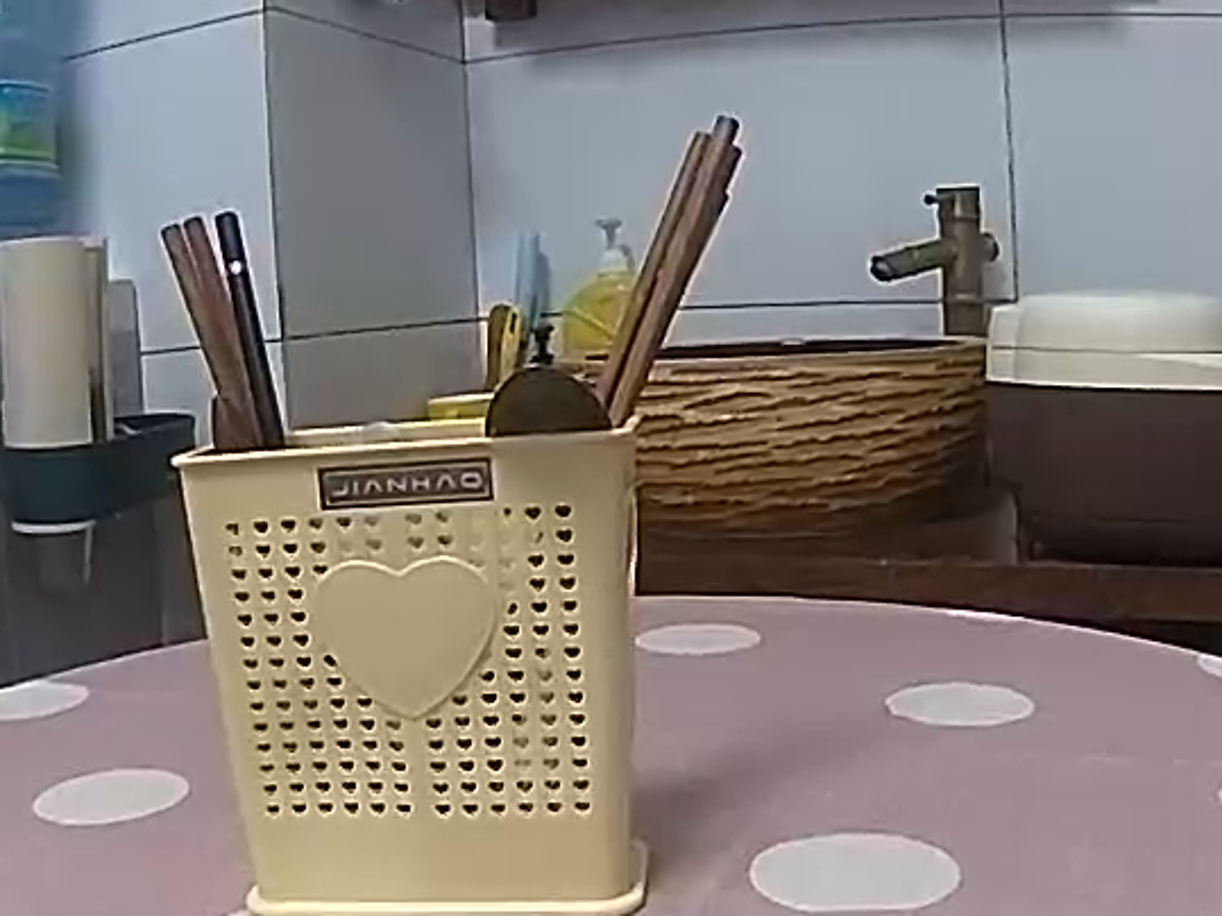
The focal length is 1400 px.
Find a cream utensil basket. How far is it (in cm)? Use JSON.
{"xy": [416, 604], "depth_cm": 42.0}
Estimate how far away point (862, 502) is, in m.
1.067
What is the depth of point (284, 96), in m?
1.150
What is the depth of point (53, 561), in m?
1.073
